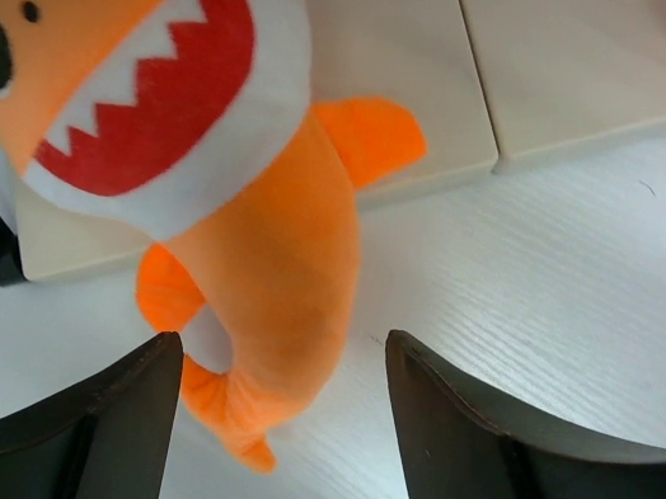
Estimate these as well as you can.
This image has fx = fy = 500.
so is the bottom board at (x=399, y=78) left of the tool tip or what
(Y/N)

N.

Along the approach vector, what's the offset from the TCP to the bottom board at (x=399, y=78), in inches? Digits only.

4.9

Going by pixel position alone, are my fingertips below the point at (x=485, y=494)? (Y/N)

N.

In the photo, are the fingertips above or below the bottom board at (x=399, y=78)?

Below.

